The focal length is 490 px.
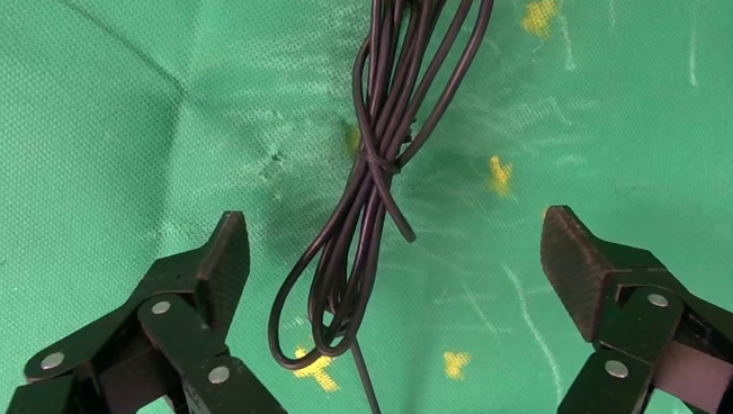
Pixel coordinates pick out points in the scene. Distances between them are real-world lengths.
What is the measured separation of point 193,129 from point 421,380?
0.119 meters

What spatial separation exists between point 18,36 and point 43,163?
34mm

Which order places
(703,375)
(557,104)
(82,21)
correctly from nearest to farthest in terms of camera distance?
1. (703,375)
2. (82,21)
3. (557,104)

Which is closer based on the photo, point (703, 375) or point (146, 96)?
point (703, 375)

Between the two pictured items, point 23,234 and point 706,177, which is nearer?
point 23,234

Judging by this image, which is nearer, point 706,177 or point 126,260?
point 126,260

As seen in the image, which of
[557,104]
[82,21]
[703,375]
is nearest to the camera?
[703,375]

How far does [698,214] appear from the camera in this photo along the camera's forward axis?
7.73 inches

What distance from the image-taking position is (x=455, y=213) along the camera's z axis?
170 millimetres

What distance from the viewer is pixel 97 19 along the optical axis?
13.1cm

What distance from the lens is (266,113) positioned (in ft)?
0.481

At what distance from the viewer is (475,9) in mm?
155

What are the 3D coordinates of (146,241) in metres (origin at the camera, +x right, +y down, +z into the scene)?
(-0.067, 0.010, 0.149)

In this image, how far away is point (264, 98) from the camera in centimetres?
14.6

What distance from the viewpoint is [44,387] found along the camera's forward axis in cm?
8.1

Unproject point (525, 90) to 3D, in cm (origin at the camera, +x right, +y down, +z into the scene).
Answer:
(5.4, -3.9, 16.5)

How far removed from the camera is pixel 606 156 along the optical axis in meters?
0.179

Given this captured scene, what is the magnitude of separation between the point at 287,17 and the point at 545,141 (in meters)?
0.096

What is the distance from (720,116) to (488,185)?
0.326ft

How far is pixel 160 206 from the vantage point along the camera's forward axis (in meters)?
0.147

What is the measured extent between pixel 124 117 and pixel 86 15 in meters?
0.028

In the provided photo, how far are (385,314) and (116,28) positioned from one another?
12.2 centimetres

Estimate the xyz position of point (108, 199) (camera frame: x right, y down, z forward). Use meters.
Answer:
(-0.076, -0.002, 0.144)
